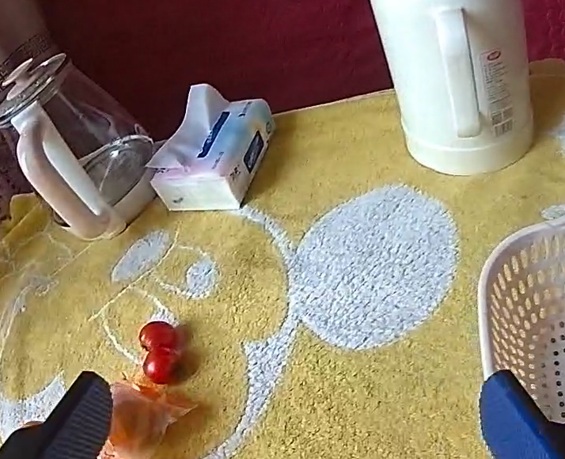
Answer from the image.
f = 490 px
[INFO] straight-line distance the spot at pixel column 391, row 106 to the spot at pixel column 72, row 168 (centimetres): 33
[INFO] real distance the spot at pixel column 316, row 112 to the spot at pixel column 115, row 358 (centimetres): 33
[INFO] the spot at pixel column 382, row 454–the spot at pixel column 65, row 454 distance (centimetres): 22
